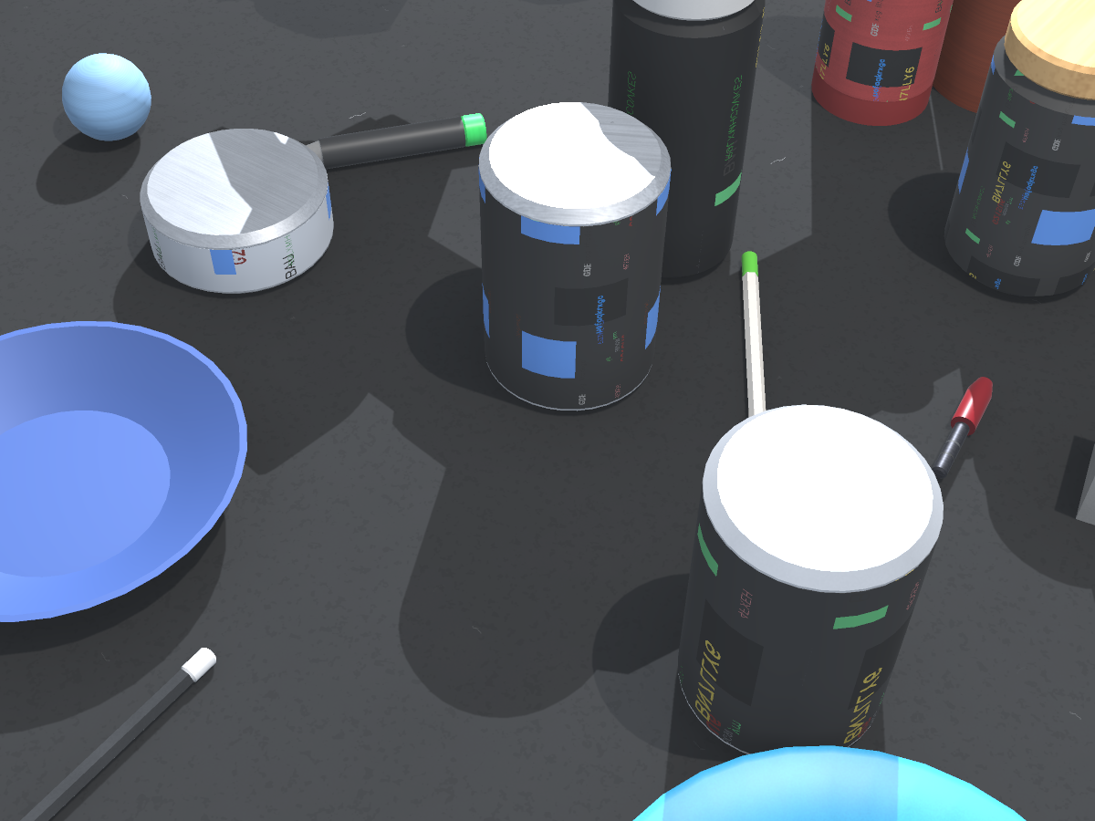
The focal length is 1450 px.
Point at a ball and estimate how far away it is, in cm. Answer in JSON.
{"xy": [106, 97], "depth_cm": 70.4}
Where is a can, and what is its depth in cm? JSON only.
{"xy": [237, 211], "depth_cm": 64.6}
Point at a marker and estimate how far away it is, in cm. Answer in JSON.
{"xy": [401, 140], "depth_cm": 71.7}
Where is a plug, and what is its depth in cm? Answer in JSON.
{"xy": [964, 423], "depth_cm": 60.0}
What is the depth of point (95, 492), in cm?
57.7
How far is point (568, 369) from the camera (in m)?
0.59
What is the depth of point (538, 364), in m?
0.59
